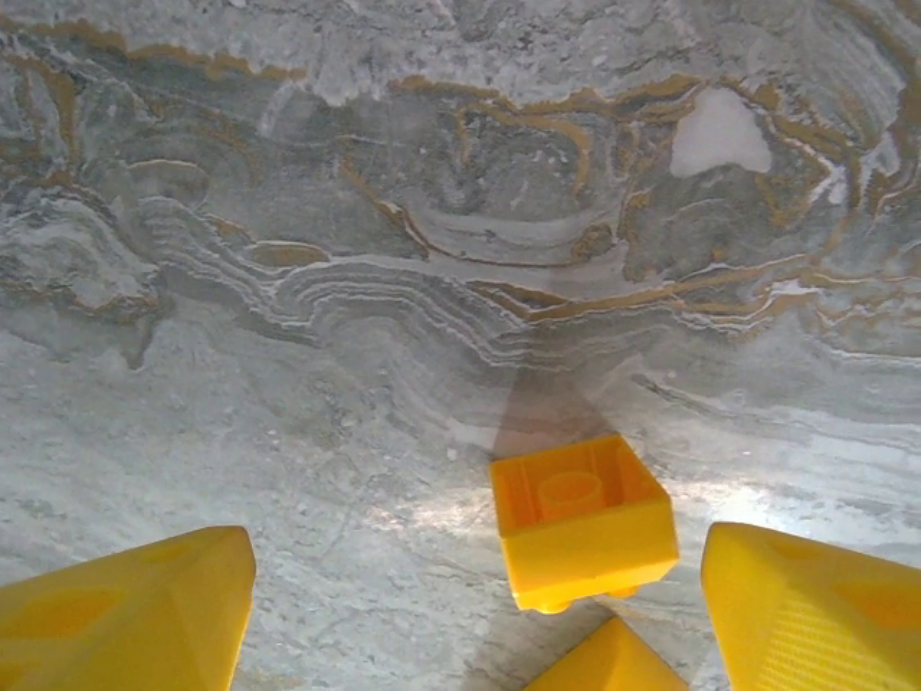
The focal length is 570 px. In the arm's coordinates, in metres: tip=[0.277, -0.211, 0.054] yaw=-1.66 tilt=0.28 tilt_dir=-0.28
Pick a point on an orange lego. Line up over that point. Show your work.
Orange lego: at (586, 521)
Going straight down, the gripper lands at: (466, 469)
Offset right in the picture ~ 0.021 m
Offset up in the picture ~ 0.002 m
Picture right, in the arm's axes = (cos(yaw), sin(yaw)) = (cos(-1.66), sin(-1.66)) = (-0.089, -0.996)
Picture up, in the arm's axes = (-sin(yaw), cos(yaw)) = (0.996, -0.089)
Move = offset right * picture right + offset up * picture up = 0.021 * (-0.089, -0.996) + 0.002 * (0.996, -0.089) = (0.000, -0.021) m
New position = tip + move = (0.277, -0.211) + (0.000, -0.021) = (0.277, -0.232) m
Length of the move = sqrt(0.000**2 + (-0.021)**2) = 0.021 m
Lined up before moving (within 0.02 m)? 0.021 >= 0.02, so no
